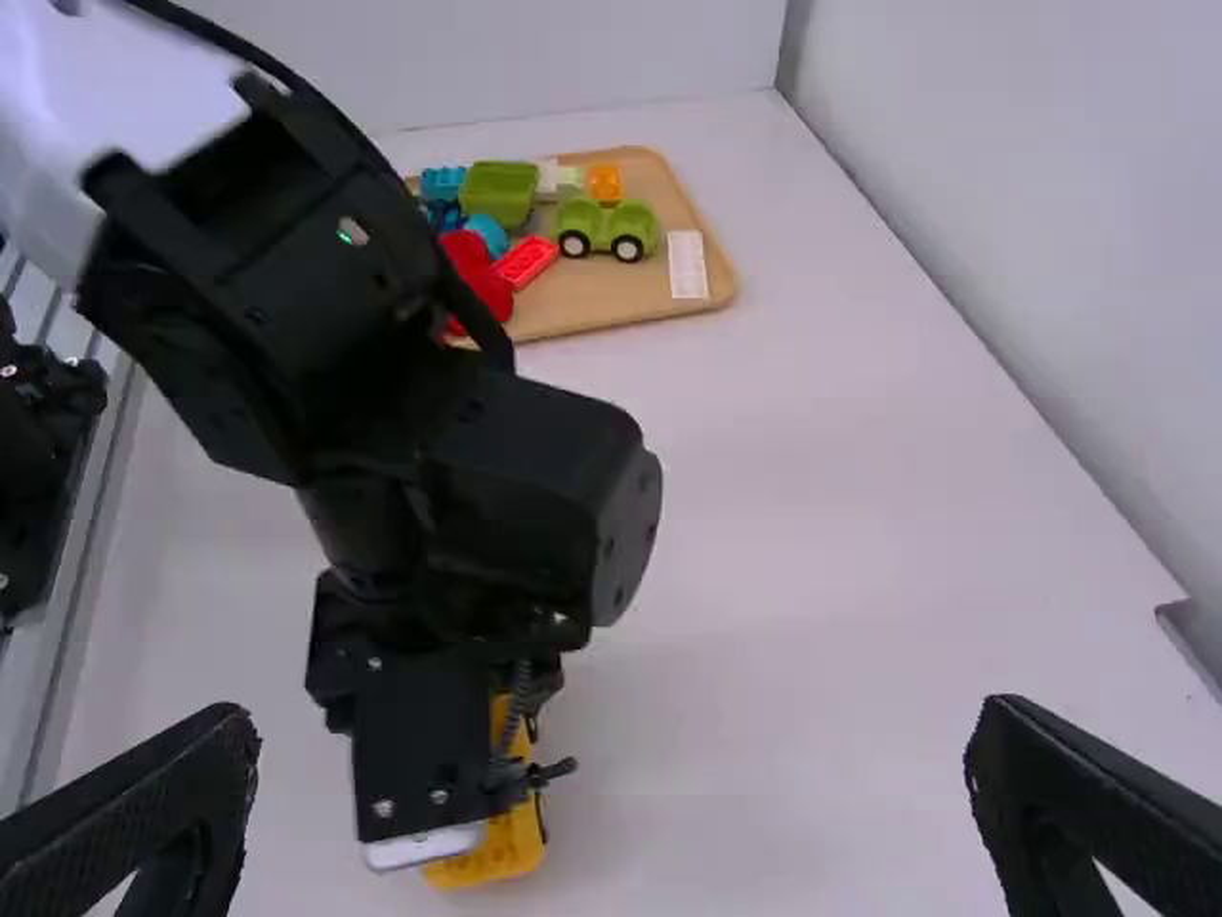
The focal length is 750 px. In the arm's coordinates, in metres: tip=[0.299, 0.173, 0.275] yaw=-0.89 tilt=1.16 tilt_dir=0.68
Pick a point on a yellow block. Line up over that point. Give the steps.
Yellow block: at (510, 851)
Where the gripper would land: below the image
Error right in the image ≈ -0.045 m
Error up in the image ≈ 0.052 m
Image right, in the arm's axes = (cos(yaw), sin(yaw)) = (cos(-0.89), sin(-0.89)) = (0.629, -0.777)
Image up, in the arm's axes = (-sin(yaw), cos(yaw)) = (0.777, 0.629)
Move = error right × image right + error up × image up = -0.045 × (0.629, -0.777) + 0.052 × (0.777, 0.629) = (0.012, 0.068) m
Goal = tip + move = (0.299, 0.173) + (0.012, 0.068) = (0.311, 0.241) m
Distance to move = √(0.012² + 0.068²) = 0.069 m
Lined up already (within 0.02 m)? 0.069 ≥ 0.02, so no
